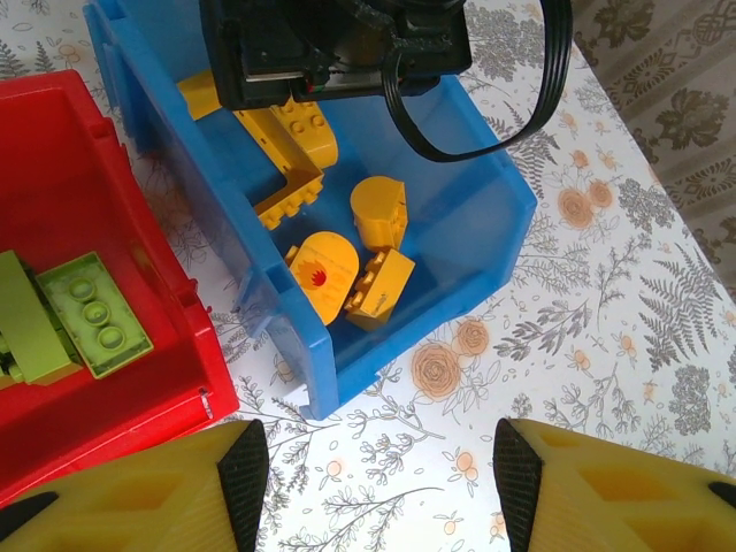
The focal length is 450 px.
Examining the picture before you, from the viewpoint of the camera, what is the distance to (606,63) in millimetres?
538

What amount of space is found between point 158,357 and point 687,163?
0.575m

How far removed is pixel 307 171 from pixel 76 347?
0.554ft

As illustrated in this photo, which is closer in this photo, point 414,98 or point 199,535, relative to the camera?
point 199,535

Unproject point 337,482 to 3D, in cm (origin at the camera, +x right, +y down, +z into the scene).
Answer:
(-2.1, 12.7, 27.6)

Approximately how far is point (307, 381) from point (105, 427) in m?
0.098

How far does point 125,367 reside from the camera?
248mm

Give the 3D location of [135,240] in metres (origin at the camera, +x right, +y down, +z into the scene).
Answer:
(-0.120, -0.018, 0.225)

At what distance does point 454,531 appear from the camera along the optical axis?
29.4 centimetres

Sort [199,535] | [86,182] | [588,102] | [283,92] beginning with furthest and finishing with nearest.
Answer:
[588,102] > [86,182] > [283,92] > [199,535]

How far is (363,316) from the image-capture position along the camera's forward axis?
28.0 cm

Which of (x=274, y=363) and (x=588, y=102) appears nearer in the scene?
(x=274, y=363)

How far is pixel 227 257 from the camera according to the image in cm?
26.9

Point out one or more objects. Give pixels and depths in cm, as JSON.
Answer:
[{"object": "red bin", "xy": [92, 194], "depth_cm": 26.5}, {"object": "blue bin", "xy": [460, 247], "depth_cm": 29.7}]

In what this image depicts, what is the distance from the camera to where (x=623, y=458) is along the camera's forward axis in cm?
7.1

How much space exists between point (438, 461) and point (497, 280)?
0.129m

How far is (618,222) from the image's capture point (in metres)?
0.432

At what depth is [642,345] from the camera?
0.401 metres
